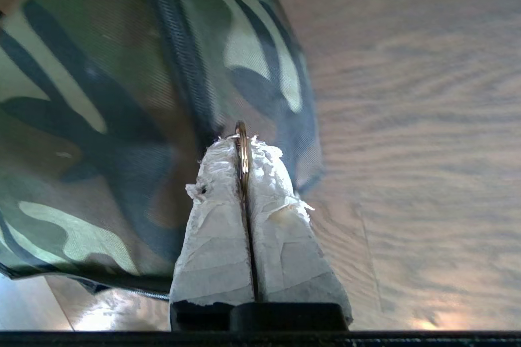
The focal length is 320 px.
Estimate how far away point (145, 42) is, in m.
0.150
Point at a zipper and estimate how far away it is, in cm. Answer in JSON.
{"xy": [185, 64], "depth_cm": 14.8}
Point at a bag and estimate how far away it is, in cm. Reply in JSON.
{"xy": [116, 75], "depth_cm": 16.3}
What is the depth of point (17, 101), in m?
0.209
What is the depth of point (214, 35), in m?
0.157
